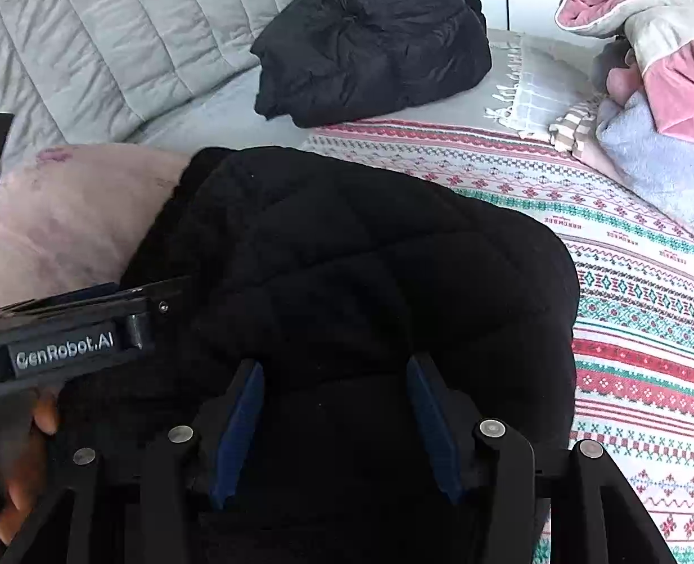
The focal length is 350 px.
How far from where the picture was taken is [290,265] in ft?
0.521

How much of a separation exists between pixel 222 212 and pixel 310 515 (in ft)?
0.539

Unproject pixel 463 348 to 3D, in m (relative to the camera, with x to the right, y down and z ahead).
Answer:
(0.045, 0.026, 0.128)

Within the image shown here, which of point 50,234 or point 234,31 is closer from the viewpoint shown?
point 50,234

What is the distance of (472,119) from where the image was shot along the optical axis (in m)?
0.420

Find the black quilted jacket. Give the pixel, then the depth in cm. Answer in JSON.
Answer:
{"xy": [363, 266], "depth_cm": 15.2}

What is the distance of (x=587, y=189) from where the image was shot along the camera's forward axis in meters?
0.307

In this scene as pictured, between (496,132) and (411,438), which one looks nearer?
(411,438)

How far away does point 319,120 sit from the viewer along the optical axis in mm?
454

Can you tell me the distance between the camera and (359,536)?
0.088 m

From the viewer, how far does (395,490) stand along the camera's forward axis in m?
0.097

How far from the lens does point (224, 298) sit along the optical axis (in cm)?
15.8

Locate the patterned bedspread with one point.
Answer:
[672,333]

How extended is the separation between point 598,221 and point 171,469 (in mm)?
377

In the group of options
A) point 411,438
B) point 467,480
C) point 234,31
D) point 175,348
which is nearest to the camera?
point 467,480

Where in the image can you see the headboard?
(82,7)

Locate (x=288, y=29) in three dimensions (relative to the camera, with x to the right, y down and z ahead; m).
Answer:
(-0.083, -0.372, 0.409)

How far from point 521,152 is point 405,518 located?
0.407 meters

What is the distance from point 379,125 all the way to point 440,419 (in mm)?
447

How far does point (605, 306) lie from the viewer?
229mm
